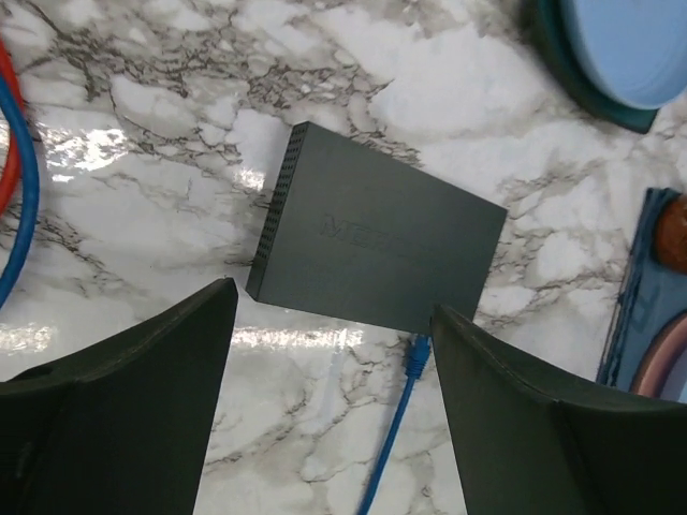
Operator: What's the actual width across the matte dark-grey Mercury switch at column 370, row 240? (in centimetres)
Robot: The width across the matte dark-grey Mercury switch at column 370, row 240 works out to 9.7 centimetres.
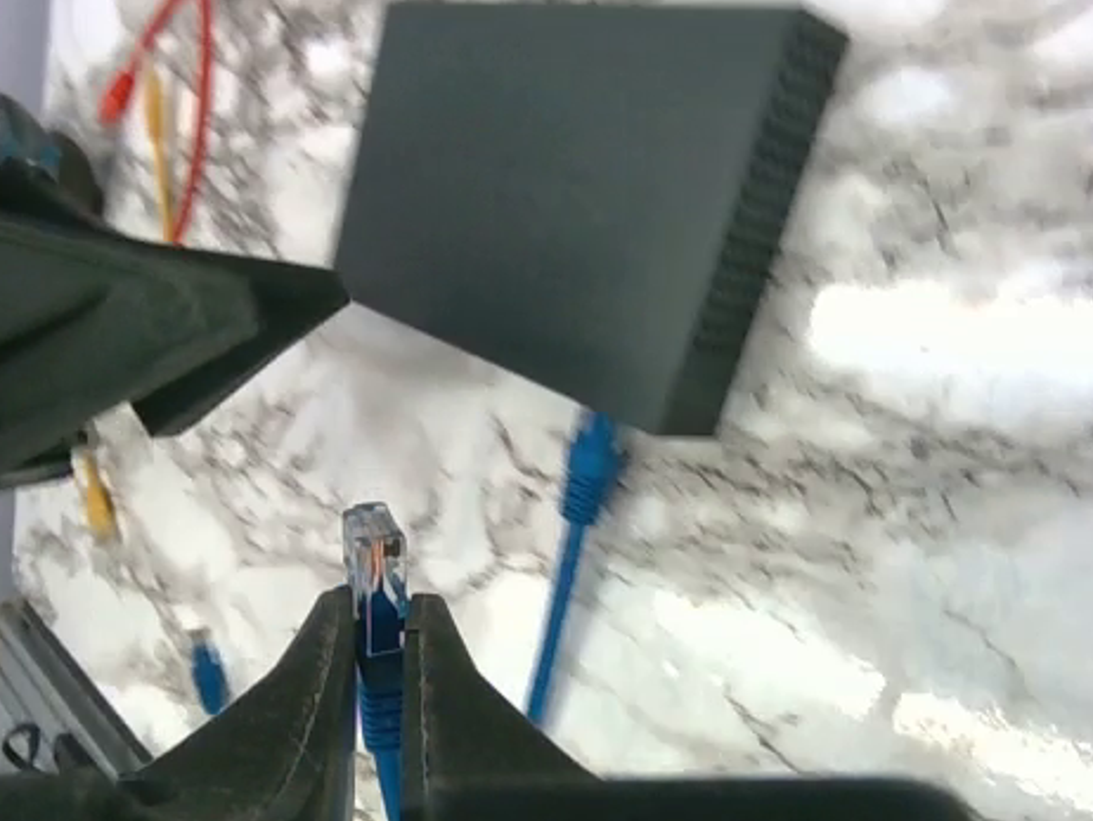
Operator: What's the actual width across the matte-black rectangular box at column 573, row 180? (in centimetres)
Robot: The width across the matte-black rectangular box at column 573, row 180 works out to 9.6 centimetres.
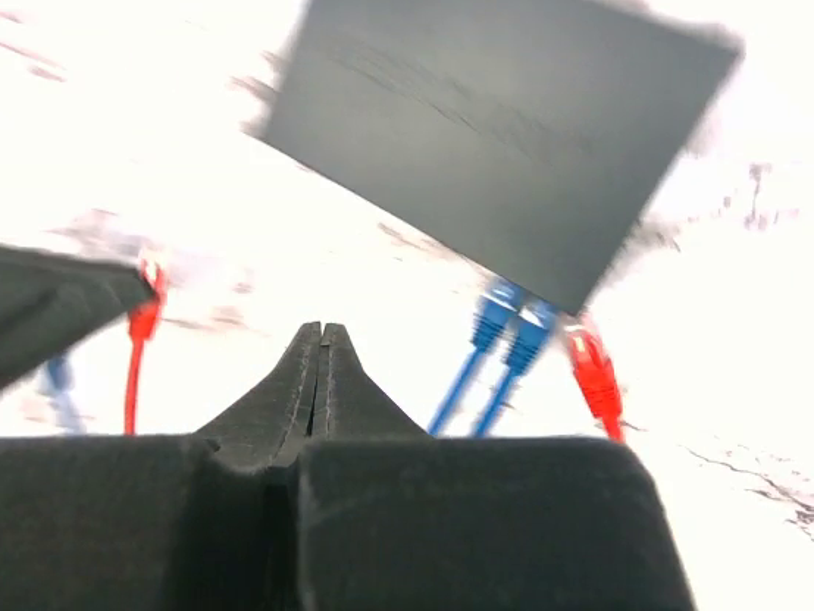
Operator: What's the actual width across the red plug at column 594, row 369? (in centimetres)
Robot: The width across the red plug at column 594, row 369 works out to 1.4 centimetres.
